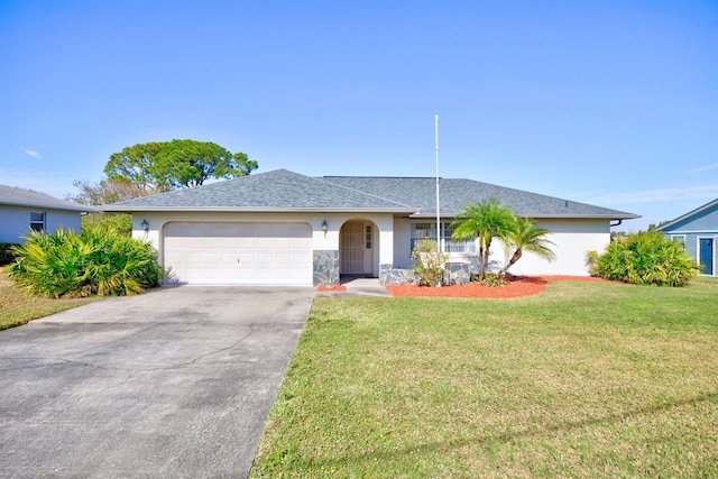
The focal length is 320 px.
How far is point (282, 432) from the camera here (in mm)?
2959

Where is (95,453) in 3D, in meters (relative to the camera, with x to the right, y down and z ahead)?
(-2.19, 1.79, 2.71)

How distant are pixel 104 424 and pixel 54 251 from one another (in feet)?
32.6

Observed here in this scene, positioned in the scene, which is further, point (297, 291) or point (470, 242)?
point (470, 242)

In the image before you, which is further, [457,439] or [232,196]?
[232,196]

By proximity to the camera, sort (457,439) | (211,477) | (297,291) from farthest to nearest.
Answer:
1. (297,291)
2. (457,439)
3. (211,477)

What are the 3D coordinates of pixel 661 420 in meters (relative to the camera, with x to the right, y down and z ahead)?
(2.96, 1.77, 3.18)

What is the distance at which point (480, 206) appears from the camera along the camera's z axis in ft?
37.8

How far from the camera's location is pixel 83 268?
32.5 ft

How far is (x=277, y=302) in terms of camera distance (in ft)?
29.9

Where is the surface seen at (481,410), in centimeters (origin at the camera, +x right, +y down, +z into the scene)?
(127, 176, 335)

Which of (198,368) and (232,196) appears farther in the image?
(232,196)

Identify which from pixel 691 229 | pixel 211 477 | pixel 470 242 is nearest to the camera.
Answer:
pixel 211 477

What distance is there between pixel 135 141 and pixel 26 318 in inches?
1182

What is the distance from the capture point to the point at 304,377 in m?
4.10

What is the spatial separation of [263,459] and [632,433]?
10.7 ft

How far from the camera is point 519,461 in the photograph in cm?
258

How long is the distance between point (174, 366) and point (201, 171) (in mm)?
33926

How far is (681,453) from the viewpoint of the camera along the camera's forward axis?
268 cm

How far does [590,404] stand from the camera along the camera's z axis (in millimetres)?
3482

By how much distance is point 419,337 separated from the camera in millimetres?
5871

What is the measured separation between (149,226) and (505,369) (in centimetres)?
1235

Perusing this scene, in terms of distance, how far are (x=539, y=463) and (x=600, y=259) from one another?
14970 millimetres
